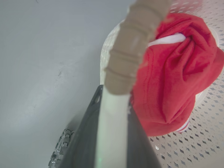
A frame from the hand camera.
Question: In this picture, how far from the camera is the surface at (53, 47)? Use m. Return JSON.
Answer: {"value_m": 0.407}

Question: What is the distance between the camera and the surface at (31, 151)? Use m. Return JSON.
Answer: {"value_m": 0.482}

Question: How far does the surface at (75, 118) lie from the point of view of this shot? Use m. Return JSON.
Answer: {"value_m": 0.485}

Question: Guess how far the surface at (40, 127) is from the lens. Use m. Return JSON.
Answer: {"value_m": 0.464}

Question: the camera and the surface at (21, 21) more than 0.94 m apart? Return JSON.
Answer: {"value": false}

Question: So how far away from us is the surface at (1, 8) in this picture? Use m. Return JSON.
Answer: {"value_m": 0.366}

